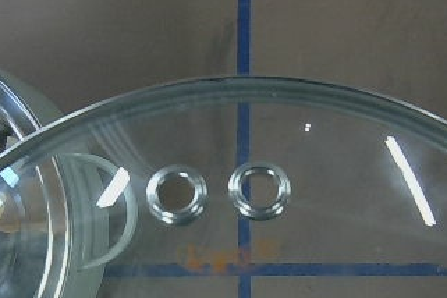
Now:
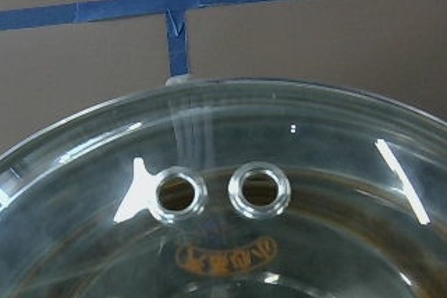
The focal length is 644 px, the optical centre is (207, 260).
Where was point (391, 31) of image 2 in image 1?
[73, 0]
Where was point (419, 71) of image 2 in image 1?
[89, 28]
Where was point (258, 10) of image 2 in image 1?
out of view
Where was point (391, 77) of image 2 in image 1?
[70, 30]
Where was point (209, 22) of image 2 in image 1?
out of view
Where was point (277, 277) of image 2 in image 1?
out of view
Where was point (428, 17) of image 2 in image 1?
out of view
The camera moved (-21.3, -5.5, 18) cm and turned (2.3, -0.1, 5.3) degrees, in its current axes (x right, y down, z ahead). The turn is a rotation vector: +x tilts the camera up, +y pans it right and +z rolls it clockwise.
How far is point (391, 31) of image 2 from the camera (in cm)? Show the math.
Same point in image 1: (73, 0)
Lens distortion: small
Corrected for the turn = (73, 0) rotated by (-2.3, 0.1, -5.3) degrees = (54, 43)
Disparity in x = 54 − 391 = -337 px
Pixels from centre = 54 − 207 = -153 px
Depth = (focal length × move right − pixels from centre × move ahead) / disparity = (644 × (-21.3) − (-153) × 18) / (-337) = (-13717.2 − (-2754)) / (-337) = -10963.2 / (-337) = 32.5 cm
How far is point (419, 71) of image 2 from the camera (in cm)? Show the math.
Same point in image 1: (89, 28)
Lens distortion: small
Corrected for the turn = (89, 28) rotated by (-2.3, 0.1, -5.3) degrees = (72, 68)
Disparity in x = 72 − 419 = -347 px
Pixels from centre = 72 − 207 = -135 px
Depth = (focal length × move right − pixels from centre × move ahead) / disparity = (644 × (-21.3) − (-135) × 18) / (-347) = (-13717.2 − (-2430)) / (-347) = -11287.2 / (-347) = 32.5 cm
